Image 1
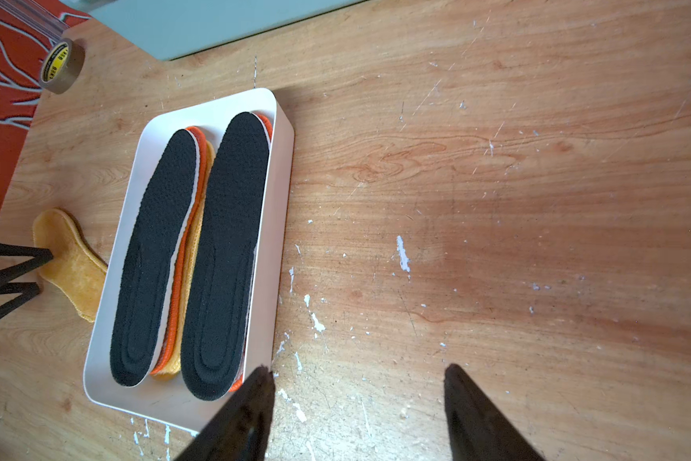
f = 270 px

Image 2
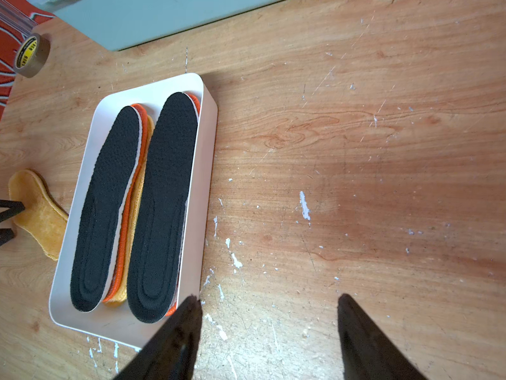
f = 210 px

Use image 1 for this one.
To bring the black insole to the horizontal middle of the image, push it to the right.
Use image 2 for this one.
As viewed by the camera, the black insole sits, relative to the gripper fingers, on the left.
